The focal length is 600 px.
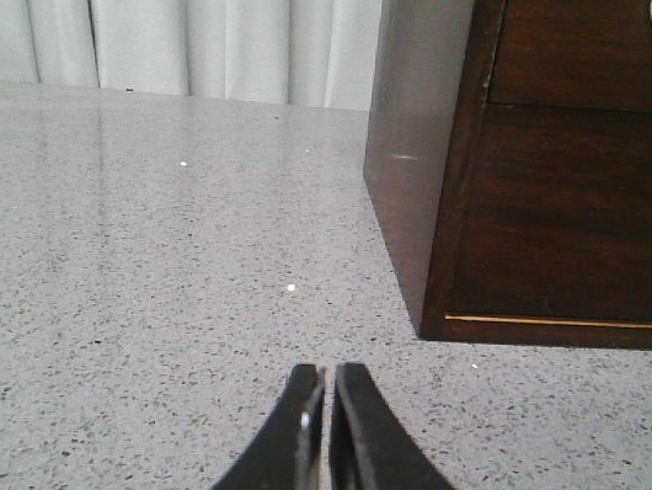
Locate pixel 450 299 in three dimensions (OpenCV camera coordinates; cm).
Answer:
(5.9, 2.6, 28.4)

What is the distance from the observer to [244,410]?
9.46 inches

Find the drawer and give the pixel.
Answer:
(591, 32)

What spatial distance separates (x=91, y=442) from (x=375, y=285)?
17.1 centimetres

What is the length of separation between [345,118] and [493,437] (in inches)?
19.83

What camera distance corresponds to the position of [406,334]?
29.7 cm

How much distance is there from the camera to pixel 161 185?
0.453m

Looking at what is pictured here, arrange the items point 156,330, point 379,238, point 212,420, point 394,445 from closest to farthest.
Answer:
point 394,445 < point 212,420 < point 156,330 < point 379,238

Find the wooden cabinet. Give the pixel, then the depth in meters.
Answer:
(431, 149), 0.282 meters

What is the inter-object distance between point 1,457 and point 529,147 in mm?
230

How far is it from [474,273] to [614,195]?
0.226 ft

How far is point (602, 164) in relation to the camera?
0.259m

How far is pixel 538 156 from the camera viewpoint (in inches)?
10.08

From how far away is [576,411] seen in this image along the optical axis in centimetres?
25.5

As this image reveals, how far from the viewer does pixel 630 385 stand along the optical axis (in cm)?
27.4

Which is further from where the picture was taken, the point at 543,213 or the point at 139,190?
the point at 139,190

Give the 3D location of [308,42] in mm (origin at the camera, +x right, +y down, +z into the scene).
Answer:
(-21, -236, 705)

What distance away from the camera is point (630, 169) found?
260 millimetres
